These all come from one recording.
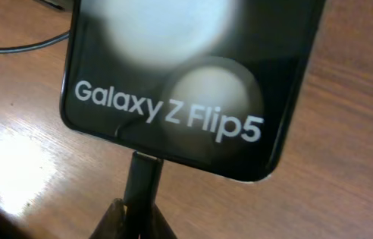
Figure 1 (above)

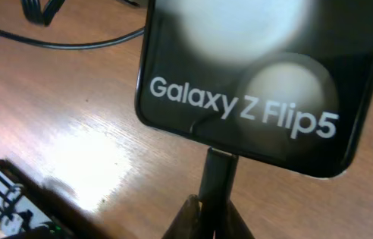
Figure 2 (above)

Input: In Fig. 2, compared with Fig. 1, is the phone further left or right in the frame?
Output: right
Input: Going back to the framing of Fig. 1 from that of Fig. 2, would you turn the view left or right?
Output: right
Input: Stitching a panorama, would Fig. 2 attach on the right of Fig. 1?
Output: no
